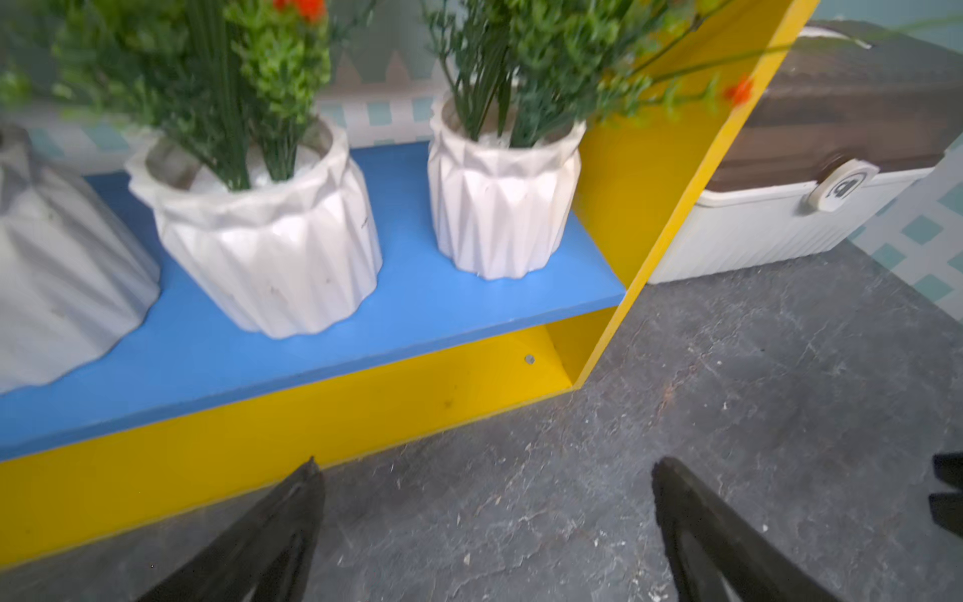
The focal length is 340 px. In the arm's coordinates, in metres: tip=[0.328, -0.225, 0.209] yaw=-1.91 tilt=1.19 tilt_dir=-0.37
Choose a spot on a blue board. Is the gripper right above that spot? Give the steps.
Blue board: pixel (188, 364)
Going straight down, the gripper lands at: (464, 557)
Error right in the picture ≈ -0.147 m
Error up in the picture ≈ 0.061 m
Picture right, in the arm's axes = (cos(yaw), sin(yaw)) = (cos(-1.91), sin(-1.91)) = (-0.333, -0.943)
Picture up, in the arm's axes = (-sin(yaw), cos(yaw)) = (0.943, -0.333)
Move = error right × picture right + error up × picture up = -0.147 × (-0.333, -0.943) + 0.061 × (0.943, -0.333) = (0.106, 0.118) m
Goal = tip + move = (0.328, -0.225) + (0.106, 0.118) = (0.434, -0.107) m
Distance to move = √(0.106² + 0.118²) = 0.159 m
Lined up (within 0.02 m)? 0.159 ≥ 0.02, so no
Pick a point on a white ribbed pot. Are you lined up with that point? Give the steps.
White ribbed pot: pixel (279, 249)
Going straight down, the gripper lands at: (464, 557)
Error right in the picture ≈ -0.088 m
Error up in the picture ≈ 0.081 m
Picture right, in the arm's axes = (cos(yaw), sin(yaw)) = (cos(-1.91), sin(-1.91)) = (-0.333, -0.943)
Picture up, in the arm's axes = (-sin(yaw), cos(yaw)) = (0.943, -0.333)
Move = error right × picture right + error up × picture up = -0.088 × (-0.333, -0.943) + 0.081 × (0.943, -0.333) = (0.106, 0.056) m
Goal = tip + move = (0.328, -0.225) + (0.106, 0.056) = (0.434, -0.169) m
Distance to move = √(0.106² + 0.056²) = 0.120 m
Lined up (within 0.02 m)? 0.120 ≥ 0.02, so no
